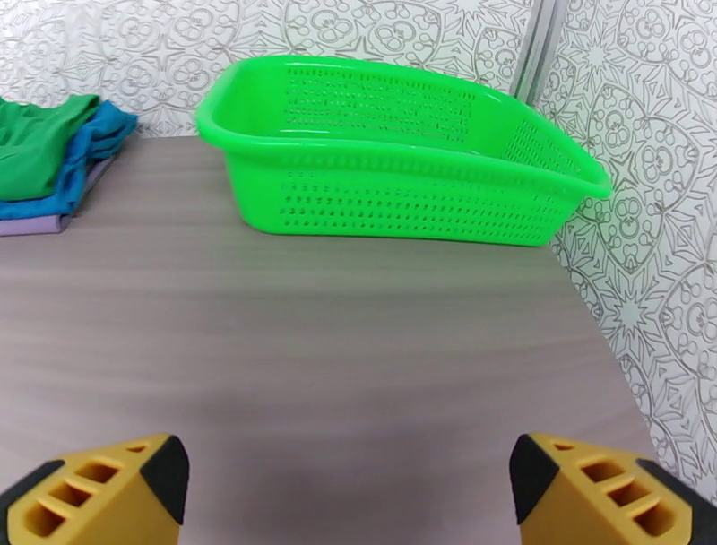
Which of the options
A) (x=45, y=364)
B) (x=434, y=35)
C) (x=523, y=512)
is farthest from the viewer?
(x=434, y=35)

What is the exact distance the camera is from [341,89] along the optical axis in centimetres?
40.2

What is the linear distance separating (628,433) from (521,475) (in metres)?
0.20

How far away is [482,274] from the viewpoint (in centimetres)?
30.1

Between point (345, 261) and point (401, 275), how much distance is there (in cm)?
4.4

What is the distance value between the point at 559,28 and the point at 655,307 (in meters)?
0.36

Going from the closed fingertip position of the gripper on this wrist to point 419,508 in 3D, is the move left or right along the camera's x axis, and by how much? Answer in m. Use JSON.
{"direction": "right", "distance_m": 0.030}

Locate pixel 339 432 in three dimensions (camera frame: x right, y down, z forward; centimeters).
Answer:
(-0.9, 8.2, 18.6)

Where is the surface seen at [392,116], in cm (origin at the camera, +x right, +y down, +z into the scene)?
(4.4, -19.5, 43.3)

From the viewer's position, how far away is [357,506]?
0.519ft

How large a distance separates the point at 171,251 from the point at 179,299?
5.1 cm

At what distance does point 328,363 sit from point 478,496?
0.12 metres

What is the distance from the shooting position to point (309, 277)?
26.6cm

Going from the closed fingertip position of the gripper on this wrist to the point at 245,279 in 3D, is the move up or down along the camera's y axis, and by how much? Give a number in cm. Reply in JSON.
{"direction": "up", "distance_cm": 4.7}

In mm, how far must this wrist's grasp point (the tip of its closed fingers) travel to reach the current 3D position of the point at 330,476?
94

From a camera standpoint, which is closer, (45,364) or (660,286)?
(45,364)

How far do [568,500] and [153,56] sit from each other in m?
0.52

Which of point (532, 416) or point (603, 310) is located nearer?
point (532, 416)

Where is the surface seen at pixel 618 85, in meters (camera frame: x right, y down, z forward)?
(0.285, -0.207, 0.285)

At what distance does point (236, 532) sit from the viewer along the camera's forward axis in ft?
0.45

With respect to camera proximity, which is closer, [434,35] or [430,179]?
[430,179]

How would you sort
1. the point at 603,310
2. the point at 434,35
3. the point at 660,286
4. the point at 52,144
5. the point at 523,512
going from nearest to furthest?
1. the point at 523,512
2. the point at 52,144
3. the point at 660,286
4. the point at 603,310
5. the point at 434,35

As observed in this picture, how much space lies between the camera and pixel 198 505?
0.468ft

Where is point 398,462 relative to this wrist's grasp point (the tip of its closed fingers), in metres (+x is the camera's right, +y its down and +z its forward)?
(0.020, 0.048, 0.089)

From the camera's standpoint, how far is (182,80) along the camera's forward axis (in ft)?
1.24

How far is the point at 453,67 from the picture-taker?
16.51 inches

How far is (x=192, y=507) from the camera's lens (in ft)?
0.46
